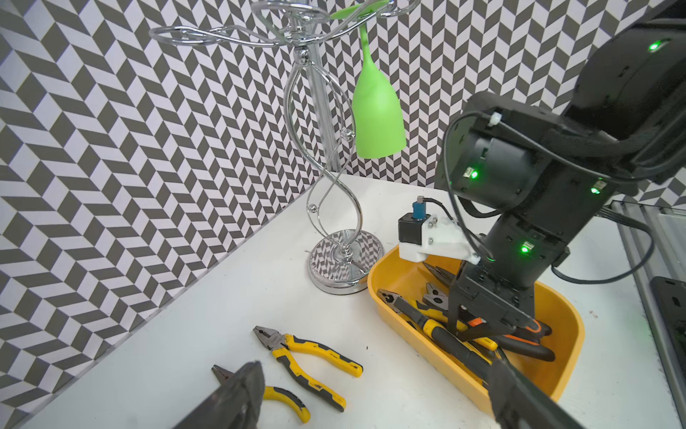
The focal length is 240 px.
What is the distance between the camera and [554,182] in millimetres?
167

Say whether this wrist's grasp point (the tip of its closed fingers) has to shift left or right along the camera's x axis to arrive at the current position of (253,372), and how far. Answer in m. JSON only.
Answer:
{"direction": "left", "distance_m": 0.037}

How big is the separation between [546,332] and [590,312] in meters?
0.116

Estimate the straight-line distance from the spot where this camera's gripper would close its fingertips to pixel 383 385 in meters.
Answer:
0.241

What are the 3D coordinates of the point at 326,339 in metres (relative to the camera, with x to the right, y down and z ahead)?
(-0.053, 0.151, 0.348)

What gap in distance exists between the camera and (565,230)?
179mm

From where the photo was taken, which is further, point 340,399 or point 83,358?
point 83,358

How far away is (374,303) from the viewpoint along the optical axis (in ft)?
1.253

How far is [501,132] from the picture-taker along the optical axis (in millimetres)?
162

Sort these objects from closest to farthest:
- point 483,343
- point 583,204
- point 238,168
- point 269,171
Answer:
point 583,204, point 483,343, point 238,168, point 269,171

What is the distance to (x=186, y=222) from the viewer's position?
0.461 metres

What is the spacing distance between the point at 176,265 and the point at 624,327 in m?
0.720

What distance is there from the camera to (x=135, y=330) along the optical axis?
417 mm

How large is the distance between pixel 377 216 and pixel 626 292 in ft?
1.368

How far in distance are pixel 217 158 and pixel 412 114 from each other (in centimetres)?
46.7

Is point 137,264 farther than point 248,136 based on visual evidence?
No

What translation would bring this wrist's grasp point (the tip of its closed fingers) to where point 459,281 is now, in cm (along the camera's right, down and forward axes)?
(9.1, -0.5, 13.1)

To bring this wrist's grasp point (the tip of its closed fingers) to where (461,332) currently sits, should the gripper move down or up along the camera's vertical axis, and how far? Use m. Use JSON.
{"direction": "down", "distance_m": 0.060}

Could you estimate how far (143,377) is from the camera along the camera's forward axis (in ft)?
1.133

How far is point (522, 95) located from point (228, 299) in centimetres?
68.9

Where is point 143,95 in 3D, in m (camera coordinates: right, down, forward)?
(-0.340, -0.194, 0.372)

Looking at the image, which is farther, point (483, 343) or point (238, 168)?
point (238, 168)

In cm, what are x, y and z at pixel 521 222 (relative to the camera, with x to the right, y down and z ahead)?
(12.7, -0.5, 19.3)

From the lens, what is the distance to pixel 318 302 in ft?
1.304

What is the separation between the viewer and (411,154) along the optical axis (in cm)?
68.2

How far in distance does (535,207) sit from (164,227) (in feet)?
1.798

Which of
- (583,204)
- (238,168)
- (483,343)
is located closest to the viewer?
(583,204)
